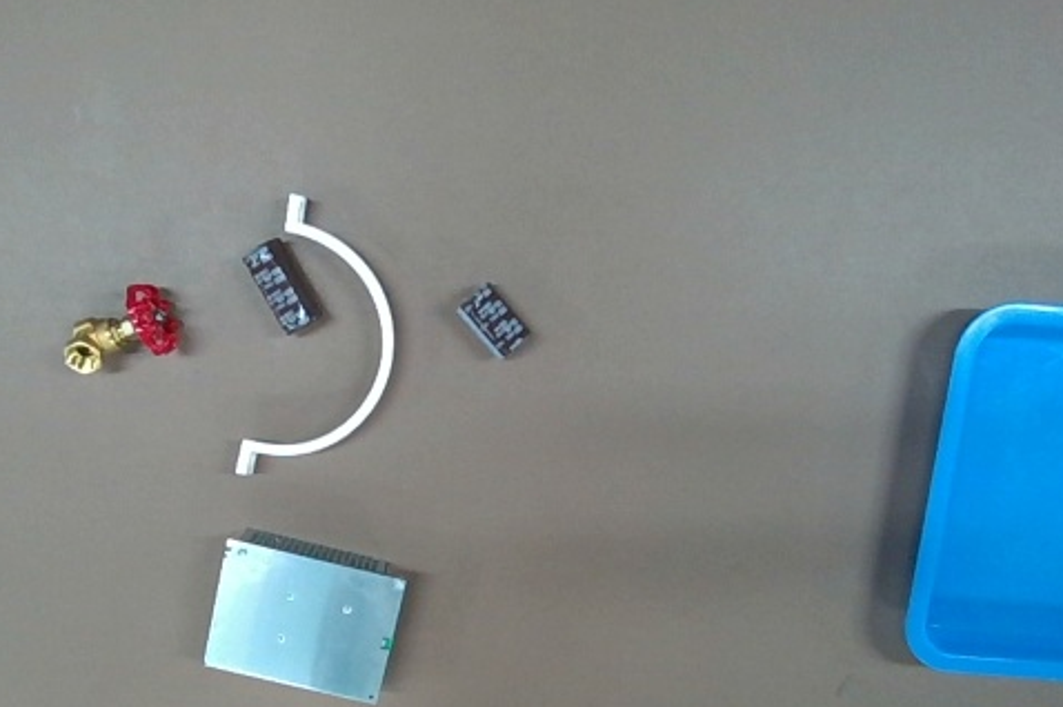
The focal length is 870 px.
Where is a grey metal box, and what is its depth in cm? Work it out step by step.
Location: (303, 612)
Opposite edges: (217, 594), (394, 635)
Size in pixels = √((394 - 217)² + (635 - 594)²) = 182 px
Real size ≈ 13.0 cm
Distance = focal length × real size / size in pixels = 870 × 13.0 / 182 = 62.1 cm
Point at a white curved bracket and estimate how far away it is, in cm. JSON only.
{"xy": [294, 227], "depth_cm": 58.5}
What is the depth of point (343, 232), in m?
0.604
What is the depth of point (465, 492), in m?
0.635
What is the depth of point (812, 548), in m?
0.636
